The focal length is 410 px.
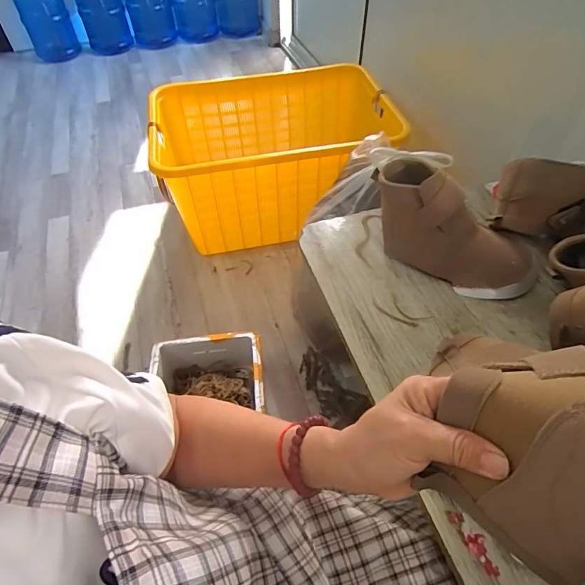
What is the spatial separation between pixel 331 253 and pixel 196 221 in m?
0.782

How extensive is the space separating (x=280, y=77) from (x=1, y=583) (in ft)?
5.443

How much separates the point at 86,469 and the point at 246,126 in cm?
163.2

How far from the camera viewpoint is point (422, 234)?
25.03 inches

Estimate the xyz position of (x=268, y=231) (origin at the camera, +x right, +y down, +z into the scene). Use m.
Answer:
(-0.085, -0.216, 1.455)

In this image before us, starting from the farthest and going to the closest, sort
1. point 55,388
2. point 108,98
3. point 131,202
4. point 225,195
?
point 108,98, point 131,202, point 225,195, point 55,388

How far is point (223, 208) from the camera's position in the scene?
1.310m

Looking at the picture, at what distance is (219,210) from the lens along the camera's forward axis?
1315mm

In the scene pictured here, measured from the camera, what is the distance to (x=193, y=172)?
1.147m

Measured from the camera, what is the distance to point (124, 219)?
67.99 inches

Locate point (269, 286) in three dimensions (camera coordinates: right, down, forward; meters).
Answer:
(-0.078, -0.021, 1.371)

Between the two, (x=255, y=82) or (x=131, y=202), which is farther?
(x=131, y=202)

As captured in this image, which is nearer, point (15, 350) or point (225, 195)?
point (15, 350)

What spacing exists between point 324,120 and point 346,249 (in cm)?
111.6

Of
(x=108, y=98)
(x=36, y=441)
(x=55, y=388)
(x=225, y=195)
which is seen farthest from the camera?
(x=108, y=98)

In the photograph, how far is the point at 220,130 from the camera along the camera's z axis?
1658mm

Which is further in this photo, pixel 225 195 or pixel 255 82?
pixel 255 82

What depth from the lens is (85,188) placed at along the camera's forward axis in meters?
1.863

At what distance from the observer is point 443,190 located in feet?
1.989

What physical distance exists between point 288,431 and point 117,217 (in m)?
1.636

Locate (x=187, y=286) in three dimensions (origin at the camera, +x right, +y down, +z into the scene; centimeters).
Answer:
(-35.9, -2.2, 140.2)

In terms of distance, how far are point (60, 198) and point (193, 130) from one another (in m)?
0.720

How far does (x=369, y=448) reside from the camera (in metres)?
0.262
